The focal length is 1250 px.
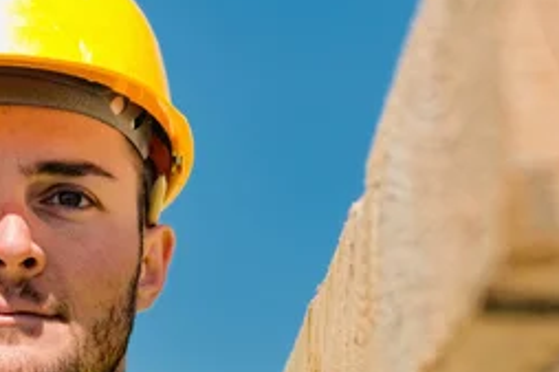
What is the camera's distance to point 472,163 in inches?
36.8

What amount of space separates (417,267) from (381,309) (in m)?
0.19

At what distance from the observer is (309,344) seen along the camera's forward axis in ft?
6.85

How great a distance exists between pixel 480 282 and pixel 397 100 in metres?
0.43

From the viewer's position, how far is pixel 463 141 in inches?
38.2

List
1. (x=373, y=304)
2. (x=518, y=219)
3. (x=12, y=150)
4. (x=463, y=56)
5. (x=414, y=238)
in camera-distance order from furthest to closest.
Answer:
(x=12, y=150) → (x=373, y=304) → (x=414, y=238) → (x=463, y=56) → (x=518, y=219)

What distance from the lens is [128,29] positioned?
2.46 metres

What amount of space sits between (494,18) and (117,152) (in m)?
1.49

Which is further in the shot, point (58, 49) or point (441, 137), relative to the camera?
point (58, 49)

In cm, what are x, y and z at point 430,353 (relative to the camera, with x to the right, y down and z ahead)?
(12, 14, 104)

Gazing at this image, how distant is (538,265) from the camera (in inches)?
33.3

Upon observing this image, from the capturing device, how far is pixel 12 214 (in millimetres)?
2091

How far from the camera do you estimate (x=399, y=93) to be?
1265 mm

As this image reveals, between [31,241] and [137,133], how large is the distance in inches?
15.7

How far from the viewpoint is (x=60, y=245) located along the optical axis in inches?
83.2

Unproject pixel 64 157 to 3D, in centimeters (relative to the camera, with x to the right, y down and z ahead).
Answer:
(-37, -5, 216)

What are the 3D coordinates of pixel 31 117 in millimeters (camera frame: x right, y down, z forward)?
(-434, -120, 2185)

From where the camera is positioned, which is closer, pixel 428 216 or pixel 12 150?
pixel 428 216

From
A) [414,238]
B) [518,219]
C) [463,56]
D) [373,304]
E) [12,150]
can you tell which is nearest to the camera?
[518,219]

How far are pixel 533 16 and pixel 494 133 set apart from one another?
8 centimetres

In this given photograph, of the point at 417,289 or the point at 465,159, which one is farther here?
the point at 417,289

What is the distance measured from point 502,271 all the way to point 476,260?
5 cm

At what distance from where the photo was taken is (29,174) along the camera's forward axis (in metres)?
2.13
